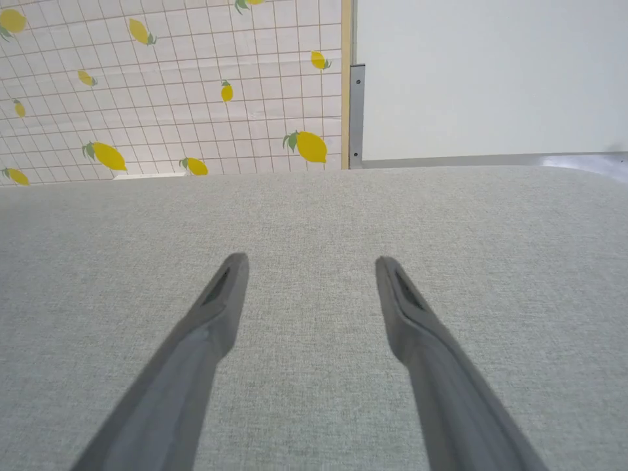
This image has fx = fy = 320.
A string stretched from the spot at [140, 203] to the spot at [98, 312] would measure 0.158 metres.
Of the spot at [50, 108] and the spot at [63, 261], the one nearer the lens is the spot at [63, 261].
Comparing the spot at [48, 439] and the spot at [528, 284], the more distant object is the spot at [528, 284].
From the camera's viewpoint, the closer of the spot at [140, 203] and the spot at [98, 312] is the spot at [98, 312].
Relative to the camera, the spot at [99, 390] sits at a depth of 0.166 metres.
